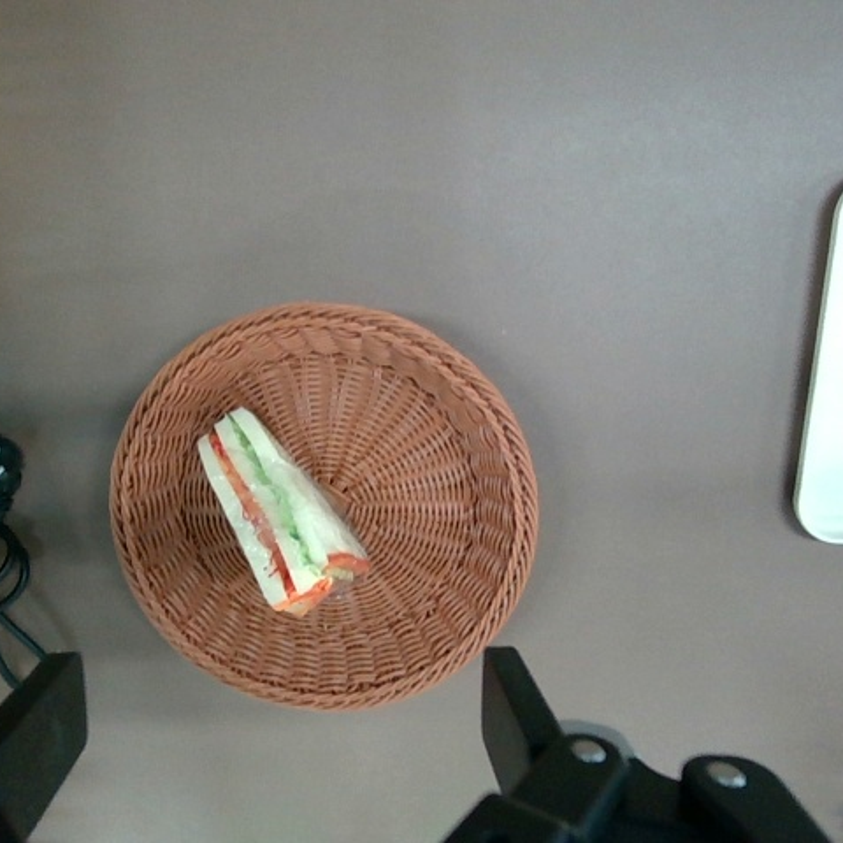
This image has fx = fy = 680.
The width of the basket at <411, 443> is 12 inches.
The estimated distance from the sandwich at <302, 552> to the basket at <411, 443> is 5 inches.
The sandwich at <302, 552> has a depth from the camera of 16 inches.
